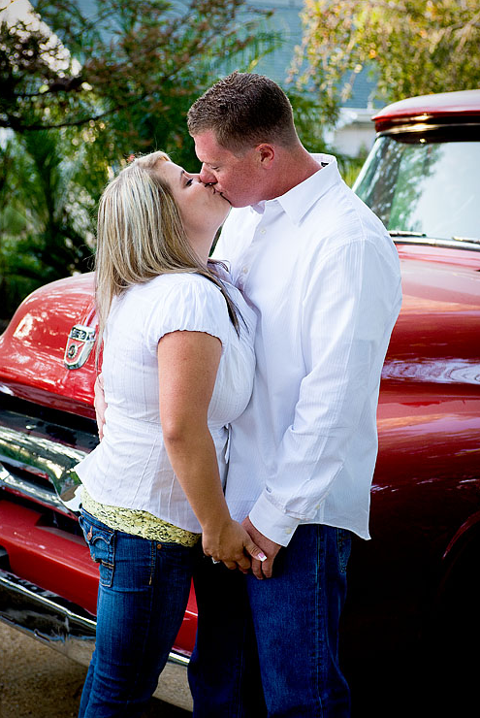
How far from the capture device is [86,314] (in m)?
2.88

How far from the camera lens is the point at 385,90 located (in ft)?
31.0

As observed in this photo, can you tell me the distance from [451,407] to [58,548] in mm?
1292

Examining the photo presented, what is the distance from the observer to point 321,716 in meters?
1.98

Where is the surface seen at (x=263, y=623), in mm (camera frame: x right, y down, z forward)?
(53, 607, 2029)

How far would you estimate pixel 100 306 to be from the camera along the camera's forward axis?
6.92 ft

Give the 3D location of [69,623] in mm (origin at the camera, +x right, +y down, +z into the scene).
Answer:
(-511, 791, 2636)

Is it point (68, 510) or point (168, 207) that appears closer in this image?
point (168, 207)

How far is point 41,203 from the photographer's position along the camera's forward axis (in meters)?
7.27

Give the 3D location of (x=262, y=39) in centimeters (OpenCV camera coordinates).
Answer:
(17, -249, 687)

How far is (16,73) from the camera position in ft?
20.2

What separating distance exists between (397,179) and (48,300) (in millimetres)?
1523

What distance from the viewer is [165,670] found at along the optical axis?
2438mm

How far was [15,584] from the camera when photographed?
9.11 ft

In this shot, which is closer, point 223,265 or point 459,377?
point 223,265

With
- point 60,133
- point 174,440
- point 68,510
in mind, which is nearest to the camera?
point 174,440

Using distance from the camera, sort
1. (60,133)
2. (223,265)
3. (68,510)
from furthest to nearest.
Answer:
(60,133)
(68,510)
(223,265)

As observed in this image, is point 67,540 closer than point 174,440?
No

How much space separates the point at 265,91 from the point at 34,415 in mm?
1506

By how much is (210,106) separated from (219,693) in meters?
1.50

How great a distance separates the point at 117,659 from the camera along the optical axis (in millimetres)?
2050

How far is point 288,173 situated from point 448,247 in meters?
1.35

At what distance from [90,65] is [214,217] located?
13.9 feet
